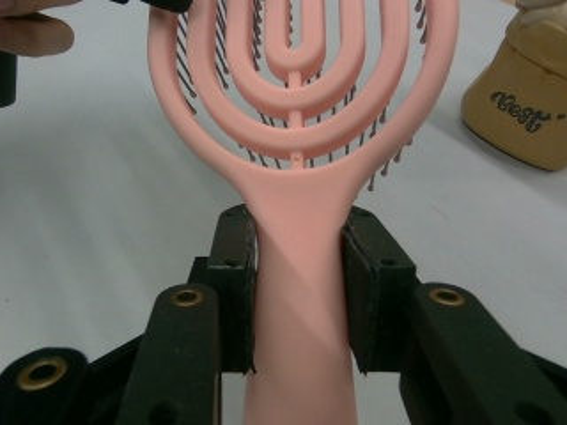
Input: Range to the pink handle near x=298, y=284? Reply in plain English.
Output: About 9.1 cm.
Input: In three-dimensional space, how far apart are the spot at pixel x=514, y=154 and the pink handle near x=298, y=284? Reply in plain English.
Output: I'd say 21.0 cm.
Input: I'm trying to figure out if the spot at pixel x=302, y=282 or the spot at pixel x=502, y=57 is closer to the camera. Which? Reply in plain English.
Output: the spot at pixel x=302, y=282
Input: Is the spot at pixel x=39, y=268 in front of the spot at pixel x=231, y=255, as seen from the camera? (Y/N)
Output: N
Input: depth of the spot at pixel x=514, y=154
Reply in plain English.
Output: 24.2 cm, roughly.
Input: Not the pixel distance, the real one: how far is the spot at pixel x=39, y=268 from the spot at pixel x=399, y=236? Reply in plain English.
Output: Approximately 19.5 cm.
